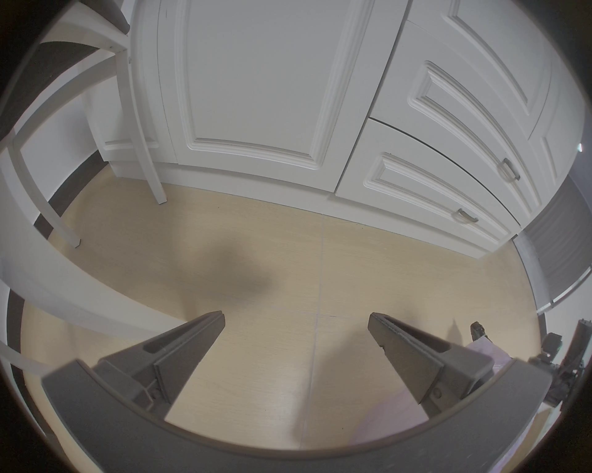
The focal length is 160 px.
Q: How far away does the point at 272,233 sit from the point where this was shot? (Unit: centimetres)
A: 37.0 centimetres
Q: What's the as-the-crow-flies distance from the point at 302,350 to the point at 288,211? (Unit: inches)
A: 12.7 inches
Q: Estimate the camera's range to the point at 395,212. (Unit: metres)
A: 0.367 metres
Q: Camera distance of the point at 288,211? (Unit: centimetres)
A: 41.9 centimetres
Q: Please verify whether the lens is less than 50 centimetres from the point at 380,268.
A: yes
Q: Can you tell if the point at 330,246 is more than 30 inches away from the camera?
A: no
